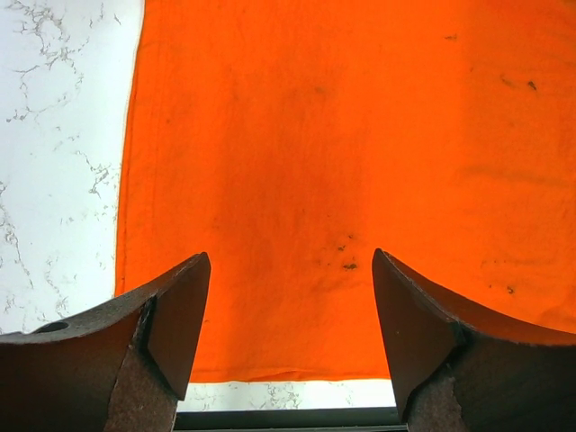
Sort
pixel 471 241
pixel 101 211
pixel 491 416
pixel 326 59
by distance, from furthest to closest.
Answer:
pixel 471 241, pixel 326 59, pixel 101 211, pixel 491 416

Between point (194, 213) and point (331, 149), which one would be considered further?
point (331, 149)

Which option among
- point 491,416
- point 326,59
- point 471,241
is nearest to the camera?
point 491,416

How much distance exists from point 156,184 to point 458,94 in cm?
31.0

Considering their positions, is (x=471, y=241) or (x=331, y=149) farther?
(x=471, y=241)

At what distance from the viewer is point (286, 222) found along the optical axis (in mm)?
331

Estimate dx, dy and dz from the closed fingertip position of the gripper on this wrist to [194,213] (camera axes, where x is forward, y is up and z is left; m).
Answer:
(0.166, 0.022, 0.086)

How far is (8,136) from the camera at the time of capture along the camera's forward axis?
285mm

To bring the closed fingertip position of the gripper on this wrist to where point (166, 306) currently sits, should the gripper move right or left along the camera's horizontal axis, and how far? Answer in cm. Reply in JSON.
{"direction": "left", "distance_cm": 3.4}

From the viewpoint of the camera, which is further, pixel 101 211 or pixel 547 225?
pixel 547 225

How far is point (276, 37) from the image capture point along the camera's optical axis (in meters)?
0.323

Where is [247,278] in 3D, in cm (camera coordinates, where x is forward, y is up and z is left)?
(32.6, -5.6, 4.3)

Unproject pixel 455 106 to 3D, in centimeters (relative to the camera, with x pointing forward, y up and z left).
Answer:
(36.0, 11.4, -16.7)

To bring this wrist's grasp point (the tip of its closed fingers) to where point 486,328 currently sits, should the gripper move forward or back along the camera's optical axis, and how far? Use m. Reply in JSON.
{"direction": "back", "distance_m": 0.077}

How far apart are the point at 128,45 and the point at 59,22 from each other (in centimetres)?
5.5

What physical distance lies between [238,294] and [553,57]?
0.419 meters

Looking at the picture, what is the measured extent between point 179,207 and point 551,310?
0.413 m

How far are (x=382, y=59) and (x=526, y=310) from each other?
311mm

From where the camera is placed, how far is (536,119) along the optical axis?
0.378m

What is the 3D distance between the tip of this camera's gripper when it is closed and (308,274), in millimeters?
191

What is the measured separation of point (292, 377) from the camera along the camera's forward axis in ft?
1.109

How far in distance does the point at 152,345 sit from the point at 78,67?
29.5cm

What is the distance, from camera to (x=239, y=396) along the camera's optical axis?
33.0cm

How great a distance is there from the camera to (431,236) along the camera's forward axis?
36.0 centimetres

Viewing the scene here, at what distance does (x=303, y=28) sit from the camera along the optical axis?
0.328 metres

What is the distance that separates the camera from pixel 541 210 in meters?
0.384

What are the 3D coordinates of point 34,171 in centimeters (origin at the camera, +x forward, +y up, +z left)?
(29.0, 3.8, 21.5)
